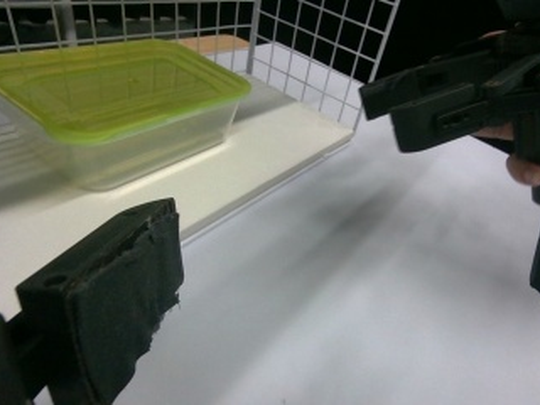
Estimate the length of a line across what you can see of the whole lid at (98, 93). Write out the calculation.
Real size ≈ 14.8 cm
Opposite edges: (12, 102), (244, 79)
Size in the image = √((244 - 12)² + (102 - 79)²) = 233 px
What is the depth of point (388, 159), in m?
0.392
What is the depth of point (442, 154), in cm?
43.5
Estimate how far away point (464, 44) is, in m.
0.245
